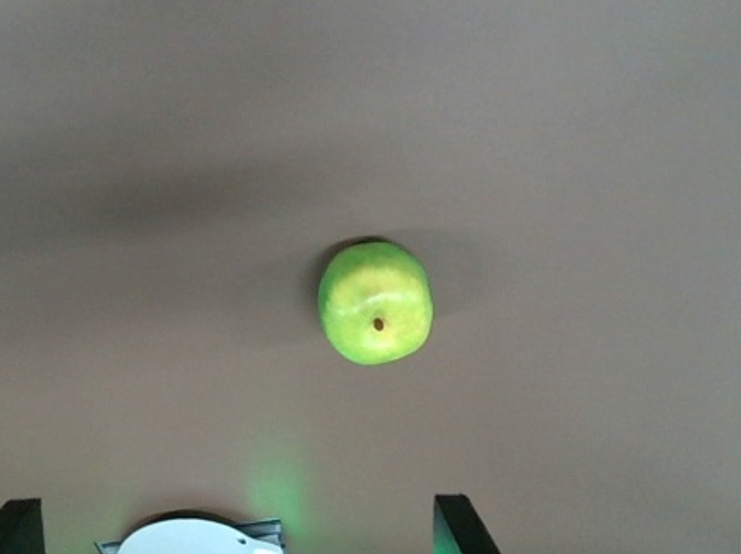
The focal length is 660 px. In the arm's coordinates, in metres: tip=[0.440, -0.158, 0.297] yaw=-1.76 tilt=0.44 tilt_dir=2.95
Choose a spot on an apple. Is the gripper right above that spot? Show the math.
Apple: at (375, 308)
Where the gripper would land: (259, 110)
Offset right in the image ≈ 0.073 m
Offset up in the image ≈ -0.114 m
Image right, in the arm's axes = (cos(yaw), sin(yaw)) = (cos(-1.76), sin(-1.76)) = (-0.188, -0.982)
Image up, in the arm's axes = (-sin(yaw), cos(yaw)) = (0.982, -0.188)
Move = offset right * image right + offset up * image up = 0.073 * (-0.188, -0.982) + (-0.114) * (0.982, -0.188) = (-0.126, -0.050) m
Target = tip + move = (0.440, -0.158) + (-0.126, -0.050) = (0.314, -0.208) m
Distance to move = sqrt((-0.126)^2 + (-0.050)^2) = 0.136 m
Lined up (within 0.02 m)? 0.136 >= 0.02, so no
